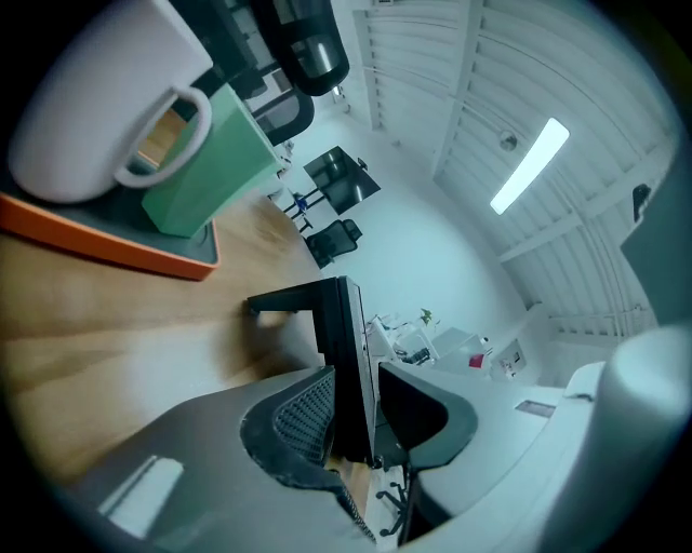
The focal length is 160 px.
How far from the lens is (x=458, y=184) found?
1.93 m

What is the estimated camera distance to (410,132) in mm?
2039

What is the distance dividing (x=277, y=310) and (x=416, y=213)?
2417 millimetres

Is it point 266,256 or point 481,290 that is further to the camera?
point 481,290

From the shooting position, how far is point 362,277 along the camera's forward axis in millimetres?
2086

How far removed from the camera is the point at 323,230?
2.06 metres

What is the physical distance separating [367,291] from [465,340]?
1.22m

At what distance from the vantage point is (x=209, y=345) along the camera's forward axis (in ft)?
0.29

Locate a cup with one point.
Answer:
[212,161]

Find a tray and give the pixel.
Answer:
[119,243]

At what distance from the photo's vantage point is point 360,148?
8.298 feet

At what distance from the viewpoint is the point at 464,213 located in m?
2.01

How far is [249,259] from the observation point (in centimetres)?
19.2

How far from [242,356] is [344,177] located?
2.42 metres

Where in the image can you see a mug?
[96, 107]

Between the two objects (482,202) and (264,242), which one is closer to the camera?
(264,242)

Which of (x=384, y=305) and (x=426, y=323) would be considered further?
(x=384, y=305)

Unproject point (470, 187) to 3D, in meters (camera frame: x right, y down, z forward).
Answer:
(1.673, -1.249, 1.767)

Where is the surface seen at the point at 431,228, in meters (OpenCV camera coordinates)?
(1.133, -0.680, 2.042)

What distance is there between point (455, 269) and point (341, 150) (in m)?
2.40

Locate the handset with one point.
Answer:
(349, 347)
